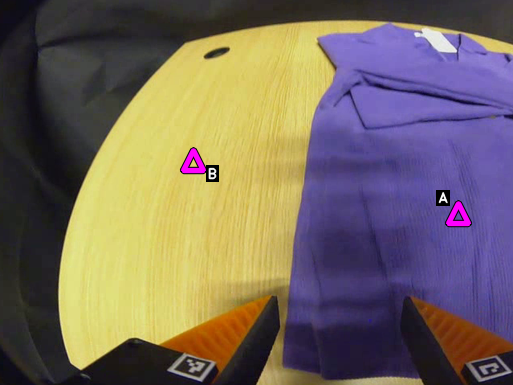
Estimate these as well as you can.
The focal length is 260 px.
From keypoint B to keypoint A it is 0.29 m.
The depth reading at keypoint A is 0.18 m.
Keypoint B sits 0.30 m from the camera.
